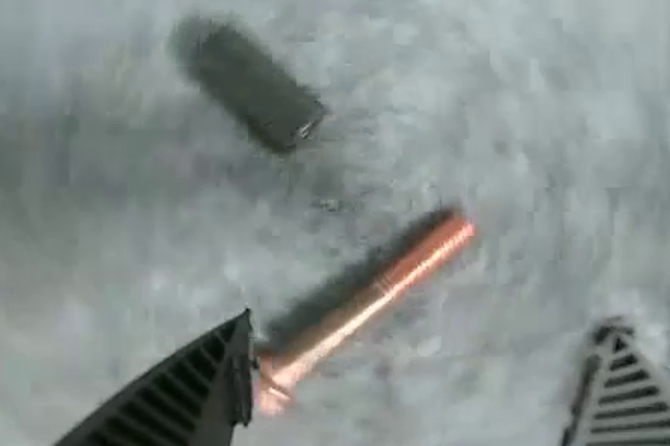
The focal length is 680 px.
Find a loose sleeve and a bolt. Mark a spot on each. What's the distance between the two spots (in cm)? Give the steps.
Loose sleeve: at (250, 85), depth ≈ 17.4 cm
Bolt: at (363, 298), depth ≈ 17.9 cm
Gap in the image plane ≈ 6.2 cm
Depth gap = 17.9 − 17.4 = 0.5 cm
Straight-line distance = √(gap in the image plane² + depth gap²) = √(6.2² + 0.5²) = 6.2 cm
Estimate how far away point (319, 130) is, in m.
0.182
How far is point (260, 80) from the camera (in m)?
0.181
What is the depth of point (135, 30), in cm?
18.6
